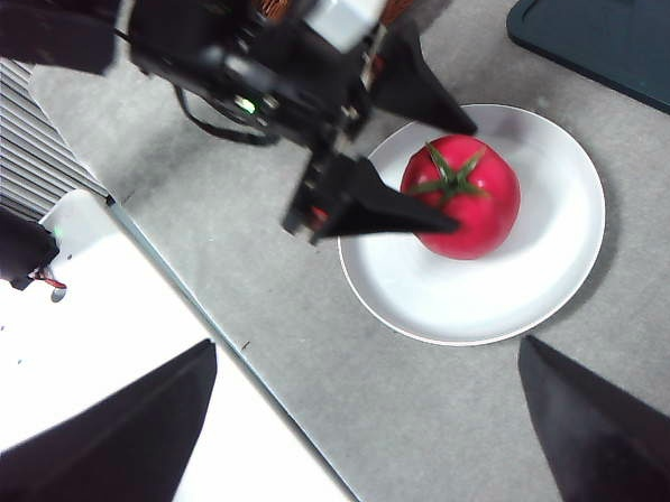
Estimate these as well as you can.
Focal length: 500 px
- How deep is the plate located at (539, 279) relative to the fingertips, in the gripper's pointing direction?
- approx. 7.7 inches
- left or right of the jaws: the tomato
- right
- Tell me whether the jaws would still fall short of the tomato once pushed 5.3 inches along their axis. Write 1 for yes and 0 for no.
- 1
- Say whether the arm needs to shift left or right to align with the plate.
- right
